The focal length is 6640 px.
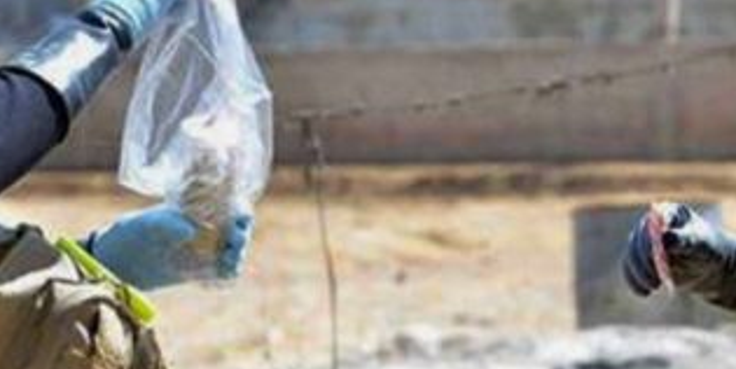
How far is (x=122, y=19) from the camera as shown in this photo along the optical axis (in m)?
8.31

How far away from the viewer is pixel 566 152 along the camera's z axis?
145 feet

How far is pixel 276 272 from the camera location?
34.1 m

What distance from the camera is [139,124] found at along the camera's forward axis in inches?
375

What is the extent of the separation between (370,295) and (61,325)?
2471 cm

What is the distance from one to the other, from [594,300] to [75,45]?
18980mm

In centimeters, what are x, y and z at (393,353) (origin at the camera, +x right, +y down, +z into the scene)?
(10, 67, 2624)

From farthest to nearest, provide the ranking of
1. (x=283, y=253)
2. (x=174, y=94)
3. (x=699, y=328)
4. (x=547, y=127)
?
1. (x=547, y=127)
2. (x=283, y=253)
3. (x=699, y=328)
4. (x=174, y=94)

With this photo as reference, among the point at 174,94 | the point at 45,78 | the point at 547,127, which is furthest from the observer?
the point at 547,127

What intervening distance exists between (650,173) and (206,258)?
108ft

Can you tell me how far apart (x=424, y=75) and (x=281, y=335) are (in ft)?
51.3

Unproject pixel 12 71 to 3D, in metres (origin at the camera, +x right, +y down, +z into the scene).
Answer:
(-0.42, -0.14, 7.92)

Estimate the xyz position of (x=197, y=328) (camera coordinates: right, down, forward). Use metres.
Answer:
(-0.75, 0.63, 29.13)

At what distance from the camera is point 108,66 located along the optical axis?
26.7ft

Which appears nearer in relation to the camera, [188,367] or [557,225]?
[188,367]

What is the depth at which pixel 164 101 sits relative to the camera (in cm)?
962

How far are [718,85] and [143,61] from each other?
33.7m

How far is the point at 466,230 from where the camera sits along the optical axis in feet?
126

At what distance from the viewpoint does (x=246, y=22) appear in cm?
5456

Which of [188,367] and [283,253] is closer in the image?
[188,367]

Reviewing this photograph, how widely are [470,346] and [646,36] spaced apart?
24.9 m

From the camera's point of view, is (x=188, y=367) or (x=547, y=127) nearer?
(x=188, y=367)

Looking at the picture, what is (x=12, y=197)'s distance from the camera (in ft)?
127
